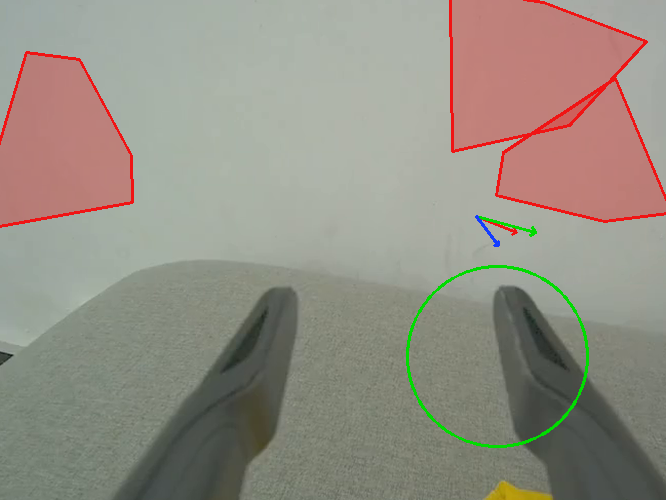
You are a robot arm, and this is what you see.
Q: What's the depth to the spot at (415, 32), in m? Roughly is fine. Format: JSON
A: {"value_m": 0.47}
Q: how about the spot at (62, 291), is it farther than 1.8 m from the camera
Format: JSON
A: {"value": false}
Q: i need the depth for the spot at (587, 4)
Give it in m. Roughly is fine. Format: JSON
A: {"value_m": 0.41}
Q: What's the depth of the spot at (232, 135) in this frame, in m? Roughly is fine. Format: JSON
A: {"value_m": 0.59}
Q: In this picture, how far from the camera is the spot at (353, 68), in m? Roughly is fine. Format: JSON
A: {"value_m": 0.51}
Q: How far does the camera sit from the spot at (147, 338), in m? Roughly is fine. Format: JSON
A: {"value_m": 0.40}
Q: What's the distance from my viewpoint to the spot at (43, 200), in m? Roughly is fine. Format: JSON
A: {"value_m": 0.72}
